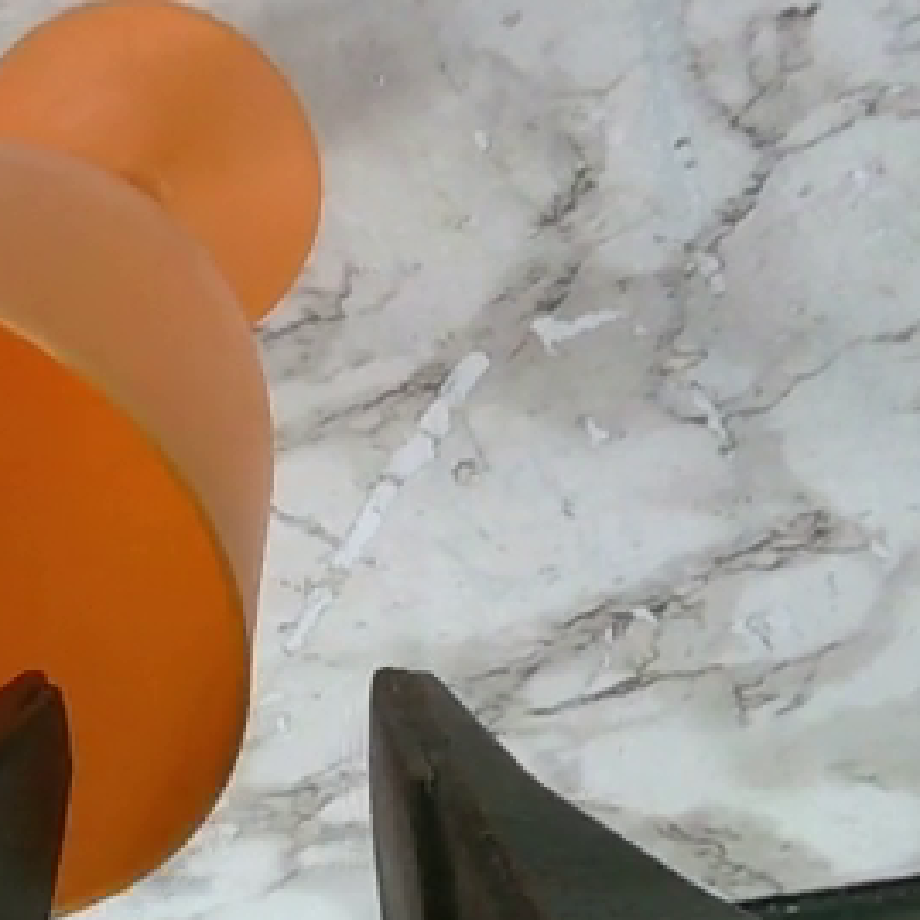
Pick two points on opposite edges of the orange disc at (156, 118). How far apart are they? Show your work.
Actual span ~ 6.8 cm
Edge pixels: (29, 34), (317, 224)
Span in pixels = sqrt((317 - 29)**2 + (224 - 34)**2) = 345 px
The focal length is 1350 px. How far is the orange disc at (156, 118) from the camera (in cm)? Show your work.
Distance = focal length * actual span / span in pixels = 1350 * 6.8 / 345 = 26.6 cm
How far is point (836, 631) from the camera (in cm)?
31.9
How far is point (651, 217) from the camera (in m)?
0.273
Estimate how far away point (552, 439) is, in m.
0.300
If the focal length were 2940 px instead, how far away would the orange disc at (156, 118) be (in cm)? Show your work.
Distance = focal length * actual span / span in pixels = 2940 * 6.8 / 345 = 57.9 cm
